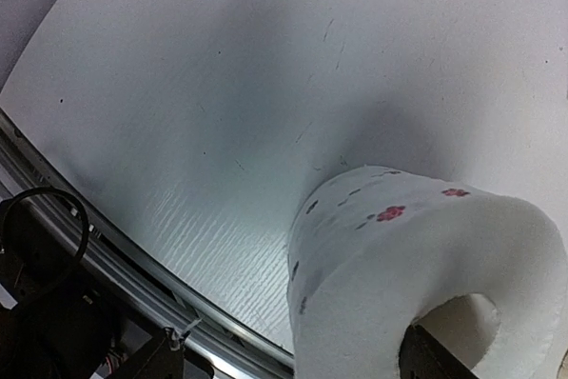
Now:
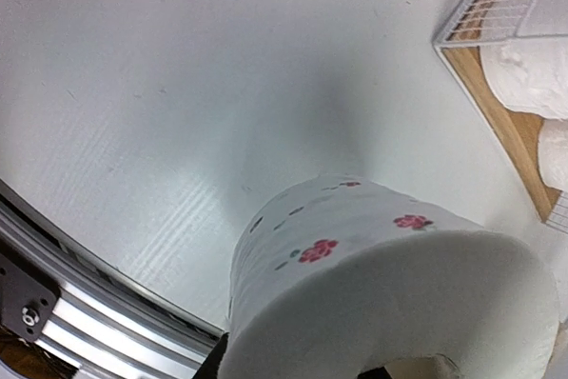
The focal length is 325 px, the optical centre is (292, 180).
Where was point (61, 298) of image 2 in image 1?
[211, 376]
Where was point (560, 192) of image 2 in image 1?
out of view
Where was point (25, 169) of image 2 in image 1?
[178, 241]
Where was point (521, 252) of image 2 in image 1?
on the gripper
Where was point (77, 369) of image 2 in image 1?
out of view
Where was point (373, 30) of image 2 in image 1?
[524, 93]
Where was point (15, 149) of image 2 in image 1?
[166, 219]
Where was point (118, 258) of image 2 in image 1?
[283, 335]
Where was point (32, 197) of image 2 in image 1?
[185, 272]
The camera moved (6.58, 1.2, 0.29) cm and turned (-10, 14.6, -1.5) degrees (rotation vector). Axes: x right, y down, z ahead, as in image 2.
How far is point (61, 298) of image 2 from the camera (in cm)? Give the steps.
Same point in image 1: (211, 376)
Lens distortion: too large to triangulate
Depth by eye: about 19.3 cm
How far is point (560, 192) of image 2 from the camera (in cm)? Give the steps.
Same point in image 1: out of view, so can't triangulate
Depth by eye: about 33.6 cm
